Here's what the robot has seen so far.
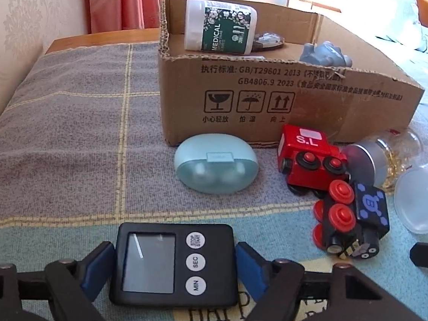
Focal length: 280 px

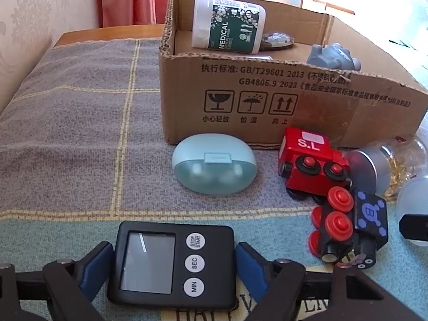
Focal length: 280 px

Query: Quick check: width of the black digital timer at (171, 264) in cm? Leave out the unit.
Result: 6.5
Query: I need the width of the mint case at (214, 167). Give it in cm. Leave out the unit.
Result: 5.8
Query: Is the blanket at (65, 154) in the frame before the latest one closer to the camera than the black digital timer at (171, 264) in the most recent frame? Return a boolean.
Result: False
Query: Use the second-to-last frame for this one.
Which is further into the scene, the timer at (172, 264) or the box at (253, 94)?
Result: box
